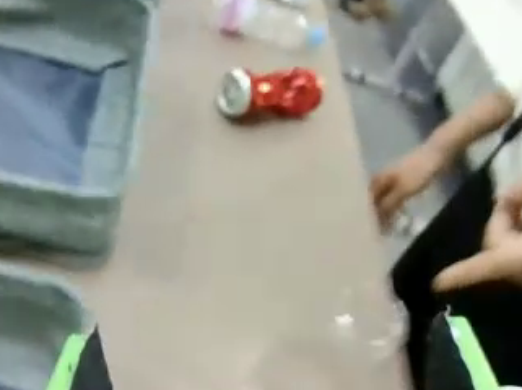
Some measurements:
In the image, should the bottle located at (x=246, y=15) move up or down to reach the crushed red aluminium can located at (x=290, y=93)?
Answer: down
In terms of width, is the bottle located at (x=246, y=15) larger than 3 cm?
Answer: yes
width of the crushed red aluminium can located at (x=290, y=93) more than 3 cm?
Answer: yes
